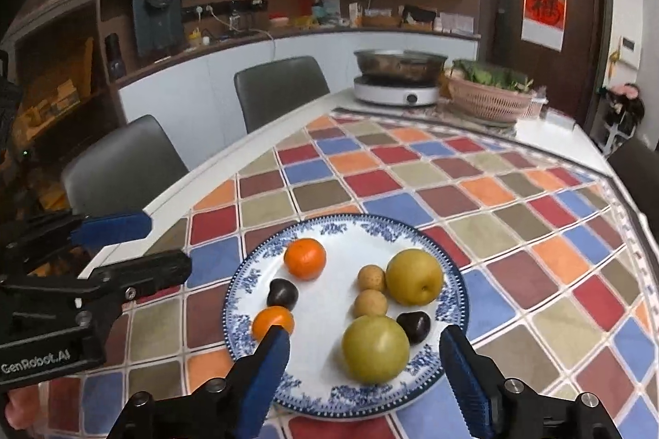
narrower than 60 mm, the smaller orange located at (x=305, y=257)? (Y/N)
Y

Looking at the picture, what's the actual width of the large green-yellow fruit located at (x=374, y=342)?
45 mm

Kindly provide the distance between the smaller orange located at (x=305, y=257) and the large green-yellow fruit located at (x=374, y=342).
108 mm

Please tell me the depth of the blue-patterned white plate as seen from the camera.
188 mm

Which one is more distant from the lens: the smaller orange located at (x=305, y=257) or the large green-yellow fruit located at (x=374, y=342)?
the smaller orange

